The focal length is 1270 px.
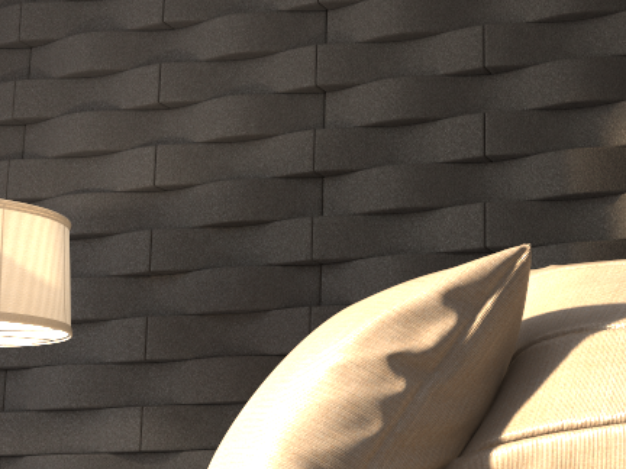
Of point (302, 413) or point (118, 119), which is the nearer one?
point (302, 413)

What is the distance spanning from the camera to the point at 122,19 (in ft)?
10.5

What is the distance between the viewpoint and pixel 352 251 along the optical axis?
2809mm

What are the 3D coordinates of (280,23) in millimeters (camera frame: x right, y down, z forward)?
(-72, -488, 3005)

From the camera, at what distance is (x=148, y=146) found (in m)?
3.08

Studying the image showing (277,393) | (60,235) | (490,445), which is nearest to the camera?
(490,445)

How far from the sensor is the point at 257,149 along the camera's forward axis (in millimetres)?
2985

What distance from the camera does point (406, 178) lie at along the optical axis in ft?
9.07

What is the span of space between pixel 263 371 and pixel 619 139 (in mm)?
922

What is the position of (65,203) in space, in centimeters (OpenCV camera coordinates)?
(-56, -7, 314)

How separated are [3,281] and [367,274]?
2.42 feet

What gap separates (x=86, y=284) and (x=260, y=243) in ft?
1.41

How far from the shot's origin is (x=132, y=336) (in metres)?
3.00

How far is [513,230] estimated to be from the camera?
265 centimetres

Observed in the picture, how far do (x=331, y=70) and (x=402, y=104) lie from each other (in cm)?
20

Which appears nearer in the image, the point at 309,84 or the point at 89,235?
the point at 309,84

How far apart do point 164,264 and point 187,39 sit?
55 cm

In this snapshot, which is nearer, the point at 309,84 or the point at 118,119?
the point at 309,84

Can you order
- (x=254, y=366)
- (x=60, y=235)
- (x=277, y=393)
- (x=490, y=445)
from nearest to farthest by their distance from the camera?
1. (x=490, y=445)
2. (x=277, y=393)
3. (x=60, y=235)
4. (x=254, y=366)

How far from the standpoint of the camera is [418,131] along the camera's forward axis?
2.82 m

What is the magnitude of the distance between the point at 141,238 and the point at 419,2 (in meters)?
0.83

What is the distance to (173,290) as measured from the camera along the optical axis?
9.90ft

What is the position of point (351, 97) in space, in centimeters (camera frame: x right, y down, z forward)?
(9, -31, 290)
